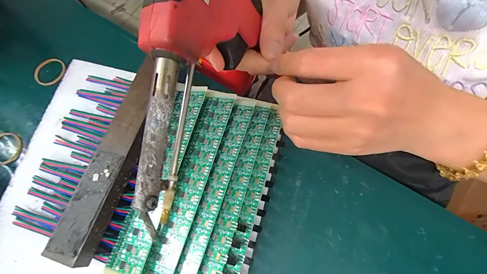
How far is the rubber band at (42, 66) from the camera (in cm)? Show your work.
Opposite edges: (33, 72), (65, 72)
Physical size ≈ 3.5 cm
Size in pixels = 65 - 33 = 32 px
Focal length ≈ 240 px
Depth = focal length * physical size / size in pixels = 240 * 3.5 / 32 = 26.2 cm
